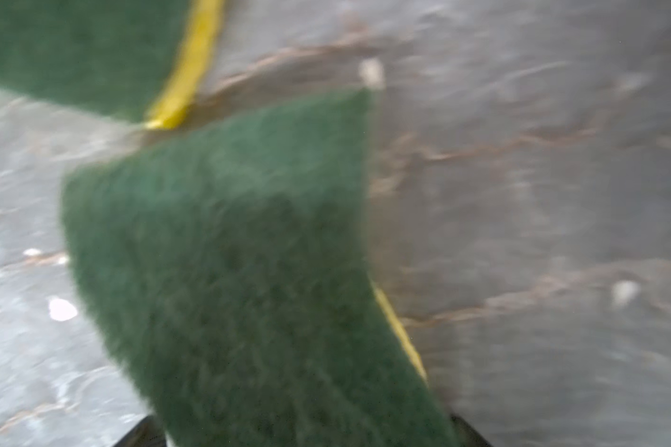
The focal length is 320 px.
end effector approach offset of the dark green wavy sponge at column 71, row 33 (millimetres): 6
claw alignment to the dark green wavy sponge at column 71, row 33 (millimetres; positive means right and up): -40, 94
